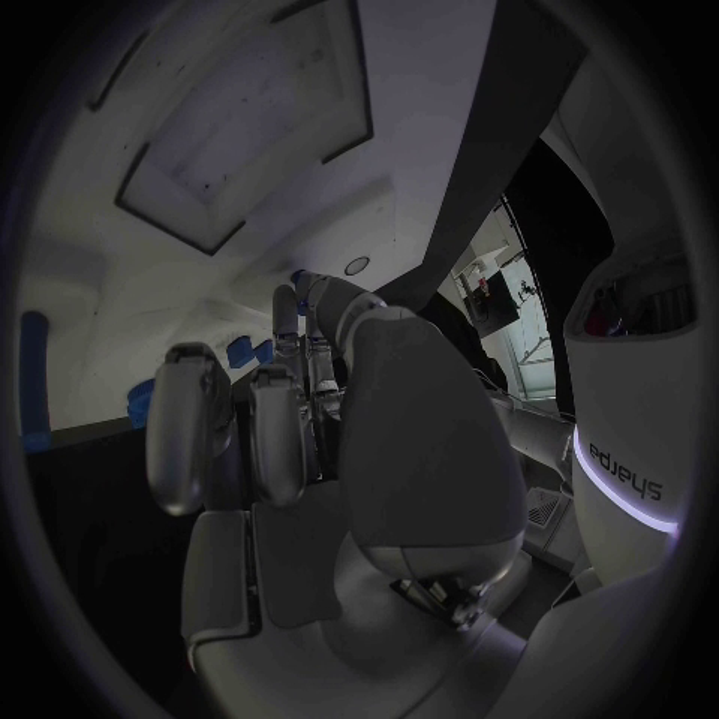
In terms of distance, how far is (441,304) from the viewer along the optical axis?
1323 millimetres

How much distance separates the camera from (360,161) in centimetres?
7.0

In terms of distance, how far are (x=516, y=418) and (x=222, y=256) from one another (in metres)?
0.614

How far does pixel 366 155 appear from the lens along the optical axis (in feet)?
0.224

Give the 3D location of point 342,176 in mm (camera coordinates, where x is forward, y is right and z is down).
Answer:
(75, -5, -64)

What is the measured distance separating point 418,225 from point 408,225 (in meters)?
0.014

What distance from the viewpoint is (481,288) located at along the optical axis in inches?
55.74

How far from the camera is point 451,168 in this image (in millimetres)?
99

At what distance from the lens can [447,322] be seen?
1.241 meters

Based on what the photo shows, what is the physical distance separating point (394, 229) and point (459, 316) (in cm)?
145.3

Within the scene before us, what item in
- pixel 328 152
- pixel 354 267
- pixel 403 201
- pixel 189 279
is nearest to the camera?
pixel 328 152

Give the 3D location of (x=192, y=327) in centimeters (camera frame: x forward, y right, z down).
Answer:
(11.3, -11.2, -1.8)

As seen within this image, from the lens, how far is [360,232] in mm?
119

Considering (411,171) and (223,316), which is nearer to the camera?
(411,171)

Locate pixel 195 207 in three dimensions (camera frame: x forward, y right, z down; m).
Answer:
(0.041, -0.046, -0.035)

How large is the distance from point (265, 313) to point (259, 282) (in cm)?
4.2

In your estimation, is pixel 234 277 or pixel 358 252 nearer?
pixel 234 277

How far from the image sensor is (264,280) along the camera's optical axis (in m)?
0.116

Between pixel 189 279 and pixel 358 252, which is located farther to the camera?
pixel 358 252

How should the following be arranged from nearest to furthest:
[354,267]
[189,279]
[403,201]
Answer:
[189,279] → [403,201] → [354,267]

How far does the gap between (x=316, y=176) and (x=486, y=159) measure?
124 millimetres

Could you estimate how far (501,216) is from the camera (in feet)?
6.262

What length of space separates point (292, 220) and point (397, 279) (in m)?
0.203
